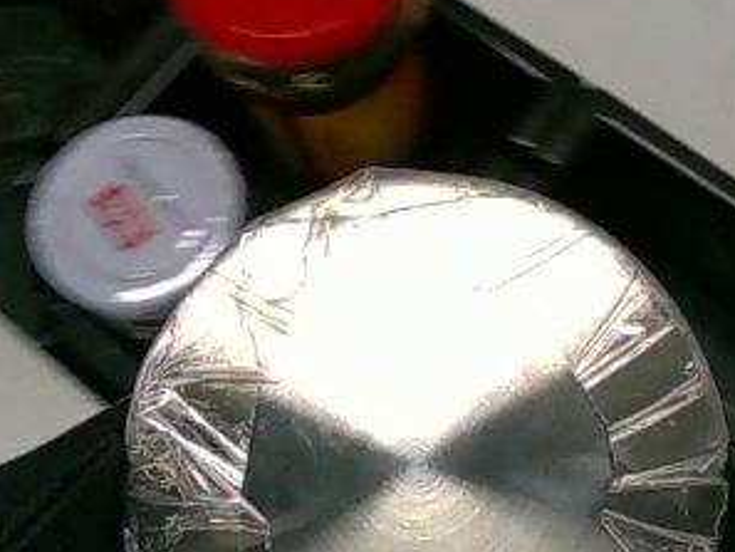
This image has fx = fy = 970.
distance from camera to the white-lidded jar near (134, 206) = 291 mm
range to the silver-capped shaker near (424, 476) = 107 mm
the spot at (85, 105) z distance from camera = 330 mm
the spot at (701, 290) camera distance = 342 mm
